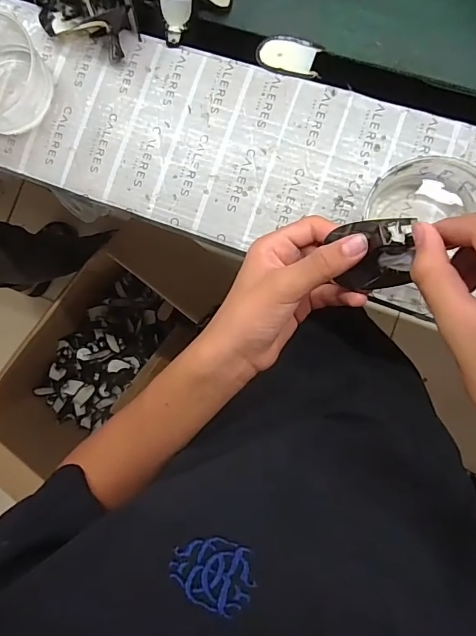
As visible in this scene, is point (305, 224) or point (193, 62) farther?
point (193, 62)

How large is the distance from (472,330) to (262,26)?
0.429 metres

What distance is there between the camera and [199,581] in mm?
233

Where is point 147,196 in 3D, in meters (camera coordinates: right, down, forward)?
(-0.100, -0.135, 0.469)

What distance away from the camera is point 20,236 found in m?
0.908

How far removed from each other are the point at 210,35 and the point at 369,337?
39.3cm

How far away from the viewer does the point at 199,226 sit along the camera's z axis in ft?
1.532

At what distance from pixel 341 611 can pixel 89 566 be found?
0.423ft

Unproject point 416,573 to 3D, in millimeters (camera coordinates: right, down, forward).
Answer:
(111, 157, 310)

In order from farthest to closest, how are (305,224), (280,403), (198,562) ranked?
(280,403) > (305,224) > (198,562)

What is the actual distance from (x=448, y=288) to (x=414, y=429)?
0.658ft

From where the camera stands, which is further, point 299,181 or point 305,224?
point 299,181

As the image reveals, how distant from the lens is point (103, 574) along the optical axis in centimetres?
23.6

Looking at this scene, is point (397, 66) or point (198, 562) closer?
point (198, 562)

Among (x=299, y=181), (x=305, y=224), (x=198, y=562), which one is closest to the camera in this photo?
(x=198, y=562)

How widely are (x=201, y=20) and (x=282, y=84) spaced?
133 mm

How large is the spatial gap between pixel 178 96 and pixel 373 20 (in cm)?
23.5

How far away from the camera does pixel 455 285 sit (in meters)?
0.240

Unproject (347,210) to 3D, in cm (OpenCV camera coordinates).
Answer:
(11.2, -11.3, 45.5)

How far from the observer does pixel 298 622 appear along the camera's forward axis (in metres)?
0.234

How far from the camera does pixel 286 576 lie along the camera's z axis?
260 millimetres

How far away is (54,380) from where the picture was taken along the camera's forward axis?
50.40 inches

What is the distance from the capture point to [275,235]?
13.13 inches
